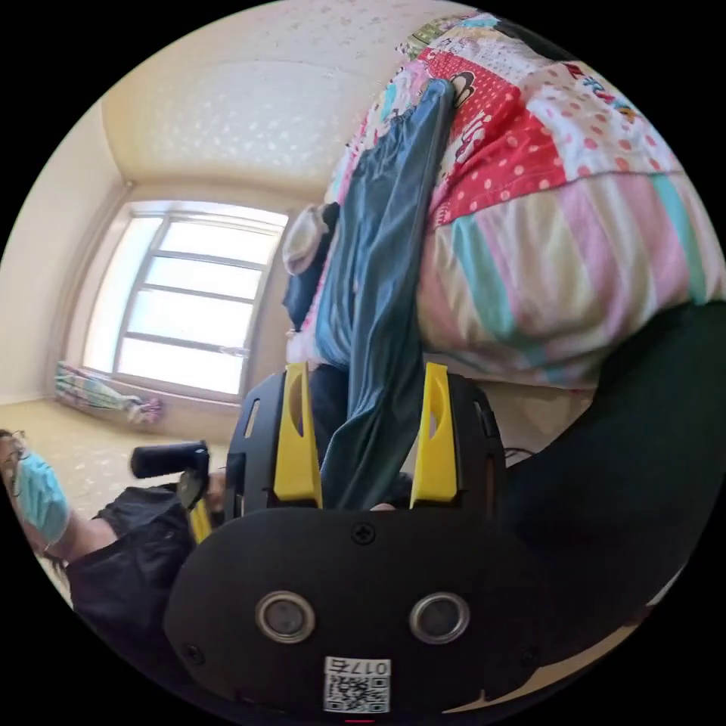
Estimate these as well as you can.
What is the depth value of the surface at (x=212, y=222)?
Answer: It's roughly 157.7 centimeters from the lens.
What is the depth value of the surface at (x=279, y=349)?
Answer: It's roughly 178.0 centimeters from the lens.
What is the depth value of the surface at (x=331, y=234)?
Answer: It's roughly 74.3 centimeters from the lens.
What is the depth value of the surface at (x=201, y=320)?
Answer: It's roughly 162.7 centimeters from the lens.
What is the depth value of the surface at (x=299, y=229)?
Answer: It's roughly 74.0 centimeters from the lens.
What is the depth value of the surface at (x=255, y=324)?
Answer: It's roughly 169.4 centimeters from the lens.
